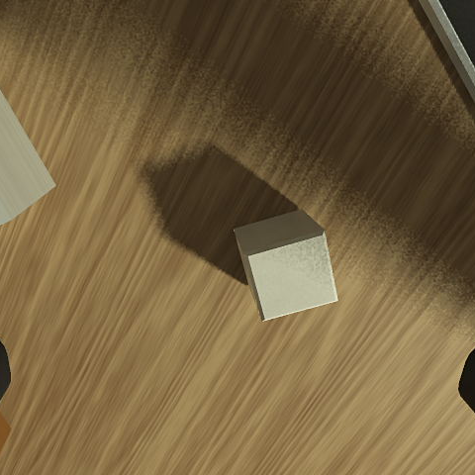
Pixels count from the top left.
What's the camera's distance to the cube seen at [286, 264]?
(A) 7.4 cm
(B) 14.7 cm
B
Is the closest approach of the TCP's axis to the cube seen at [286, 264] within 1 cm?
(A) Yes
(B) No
B
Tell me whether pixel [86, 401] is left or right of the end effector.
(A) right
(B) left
B
